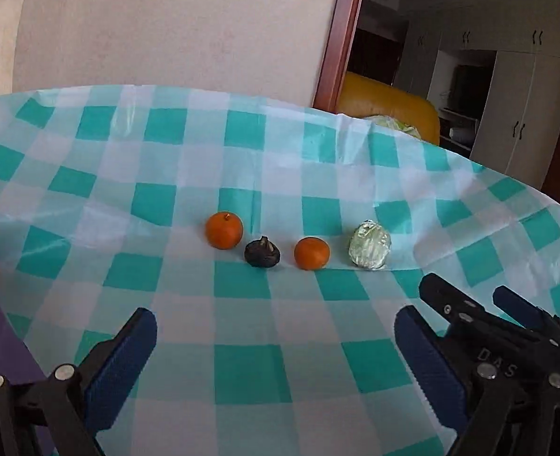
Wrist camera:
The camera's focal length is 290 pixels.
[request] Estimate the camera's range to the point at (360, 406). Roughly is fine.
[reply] 7 inches.
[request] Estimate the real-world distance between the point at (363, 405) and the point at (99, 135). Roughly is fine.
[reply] I'd say 18 inches.
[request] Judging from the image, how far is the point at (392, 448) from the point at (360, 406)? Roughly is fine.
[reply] Somewhere around 2 inches.
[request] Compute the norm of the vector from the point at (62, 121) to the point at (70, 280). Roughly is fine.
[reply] roughly 10 inches
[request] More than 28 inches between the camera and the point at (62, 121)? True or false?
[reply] False.
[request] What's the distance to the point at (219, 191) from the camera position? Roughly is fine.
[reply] About 15 inches from the camera.
